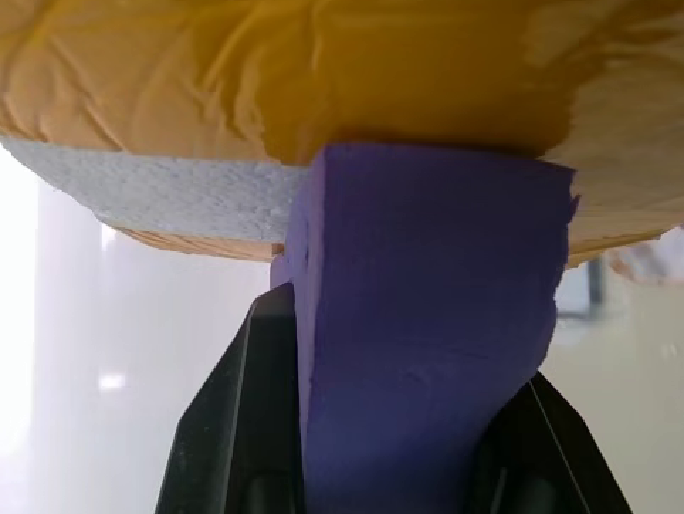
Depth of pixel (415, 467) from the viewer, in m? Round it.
Roughly 0.07 meters.
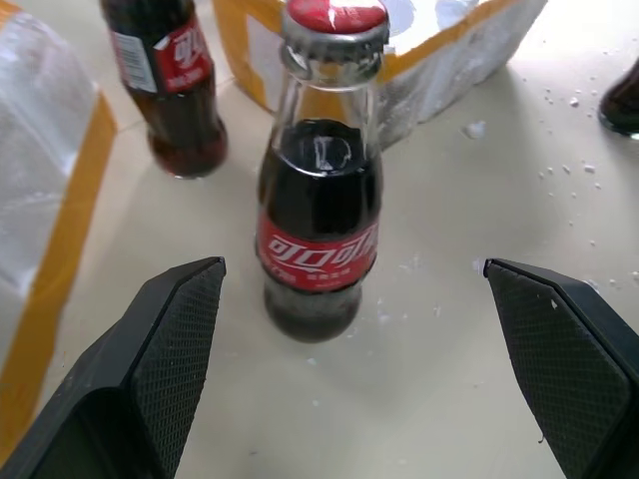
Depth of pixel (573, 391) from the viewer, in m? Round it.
Roughly 0.07 meters.
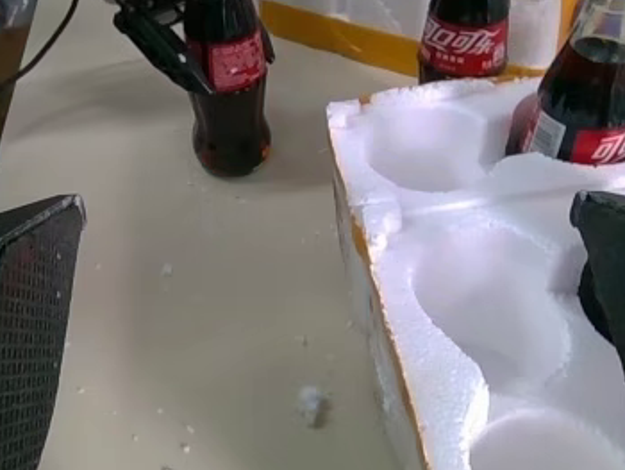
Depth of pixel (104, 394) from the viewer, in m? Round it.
Roughly 0.39 meters.
